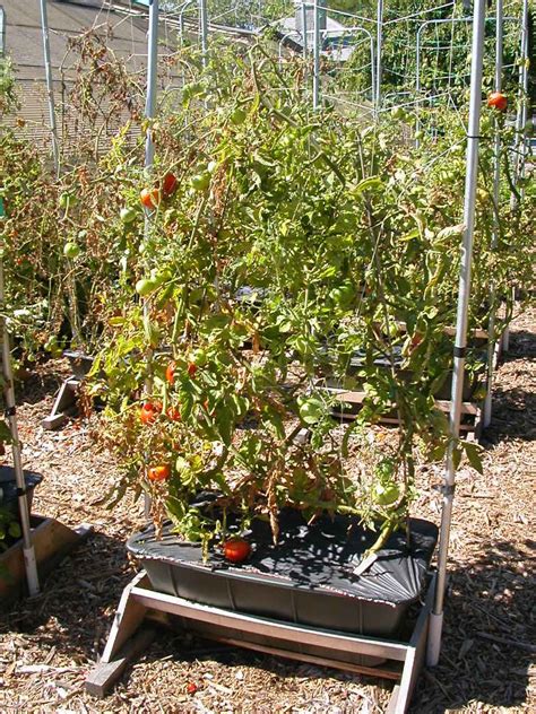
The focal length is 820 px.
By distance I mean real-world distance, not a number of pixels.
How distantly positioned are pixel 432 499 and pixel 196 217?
174 cm

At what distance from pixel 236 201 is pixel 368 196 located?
34cm

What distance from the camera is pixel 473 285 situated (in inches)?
144

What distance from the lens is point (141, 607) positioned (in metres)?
2.48

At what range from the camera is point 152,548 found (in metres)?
2.37

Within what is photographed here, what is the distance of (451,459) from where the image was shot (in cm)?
217

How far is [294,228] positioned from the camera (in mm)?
2029

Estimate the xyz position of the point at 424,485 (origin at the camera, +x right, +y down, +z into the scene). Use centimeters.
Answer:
(65, 53, 339)

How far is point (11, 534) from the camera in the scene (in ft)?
8.71

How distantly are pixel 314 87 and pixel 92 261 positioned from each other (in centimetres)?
155

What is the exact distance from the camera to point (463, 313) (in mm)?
2080

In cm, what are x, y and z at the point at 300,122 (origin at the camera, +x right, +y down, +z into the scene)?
(8, -59, 207)

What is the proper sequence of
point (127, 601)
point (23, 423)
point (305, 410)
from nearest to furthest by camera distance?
1. point (305, 410)
2. point (127, 601)
3. point (23, 423)

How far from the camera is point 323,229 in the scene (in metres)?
2.09

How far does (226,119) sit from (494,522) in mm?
1887

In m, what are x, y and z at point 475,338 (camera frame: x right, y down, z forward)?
(1.11, -0.10, 4.38)

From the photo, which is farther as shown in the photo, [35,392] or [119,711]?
[35,392]

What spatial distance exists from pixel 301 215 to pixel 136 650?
138 cm

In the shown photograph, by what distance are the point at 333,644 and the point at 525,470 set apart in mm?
1650

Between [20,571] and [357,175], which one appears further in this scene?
[20,571]

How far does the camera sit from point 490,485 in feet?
11.1

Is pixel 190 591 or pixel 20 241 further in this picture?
pixel 20 241

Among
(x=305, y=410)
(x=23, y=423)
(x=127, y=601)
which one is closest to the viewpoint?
(x=305, y=410)
